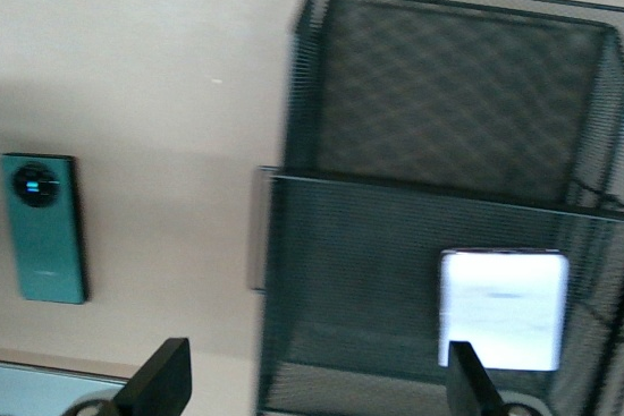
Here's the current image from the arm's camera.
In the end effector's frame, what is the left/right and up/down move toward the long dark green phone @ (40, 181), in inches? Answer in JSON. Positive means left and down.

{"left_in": 11.5, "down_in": -1.5}

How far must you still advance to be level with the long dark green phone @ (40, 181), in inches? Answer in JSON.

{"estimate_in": 10.7}

